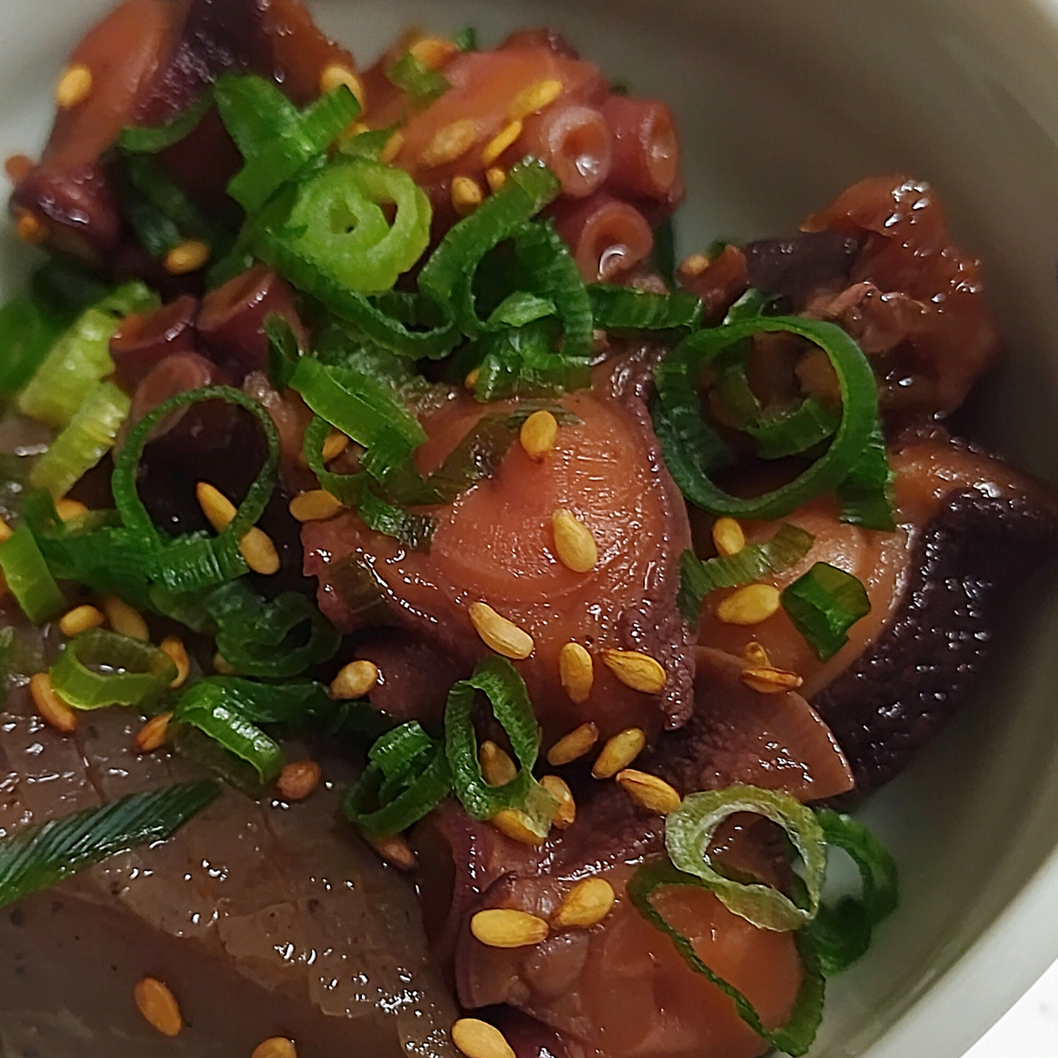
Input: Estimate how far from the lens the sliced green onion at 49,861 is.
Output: 4.3 inches
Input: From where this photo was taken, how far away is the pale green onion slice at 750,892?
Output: 4.2 inches
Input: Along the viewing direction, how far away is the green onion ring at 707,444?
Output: 4.7 inches
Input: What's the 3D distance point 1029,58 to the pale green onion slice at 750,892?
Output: 1.8 inches
